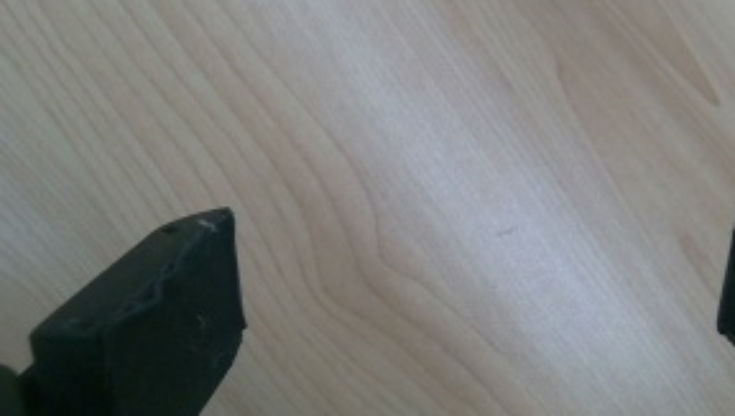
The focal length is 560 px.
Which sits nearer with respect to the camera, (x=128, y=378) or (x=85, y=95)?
(x=128, y=378)

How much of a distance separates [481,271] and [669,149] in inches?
3.93

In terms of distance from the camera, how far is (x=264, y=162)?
0.727 ft

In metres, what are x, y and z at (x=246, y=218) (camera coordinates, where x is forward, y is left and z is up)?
(0.219, 0.045, -0.004)

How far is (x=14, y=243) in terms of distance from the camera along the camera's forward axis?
0.710 feet

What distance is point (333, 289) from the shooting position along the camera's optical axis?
21.7 centimetres

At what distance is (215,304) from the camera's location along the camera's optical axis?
0.087 meters

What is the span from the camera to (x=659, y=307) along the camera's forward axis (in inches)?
8.61

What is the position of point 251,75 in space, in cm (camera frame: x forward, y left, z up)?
(22.5, 4.5, 5.3)

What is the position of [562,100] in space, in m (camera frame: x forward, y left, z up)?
(0.228, -0.083, 0.046)

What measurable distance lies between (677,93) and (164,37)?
0.709 ft

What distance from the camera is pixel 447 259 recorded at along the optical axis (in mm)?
219

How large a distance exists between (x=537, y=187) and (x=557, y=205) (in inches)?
0.44

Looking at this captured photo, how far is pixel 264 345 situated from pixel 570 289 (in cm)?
12.2

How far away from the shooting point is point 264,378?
21.3cm

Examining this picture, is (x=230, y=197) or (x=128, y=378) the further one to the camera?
(x=230, y=197)

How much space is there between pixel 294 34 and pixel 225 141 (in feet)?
0.169

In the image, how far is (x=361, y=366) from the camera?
21.4 centimetres

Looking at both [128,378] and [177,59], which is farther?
[177,59]

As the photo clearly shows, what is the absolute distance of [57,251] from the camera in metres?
0.216

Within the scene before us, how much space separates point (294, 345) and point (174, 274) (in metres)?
0.145
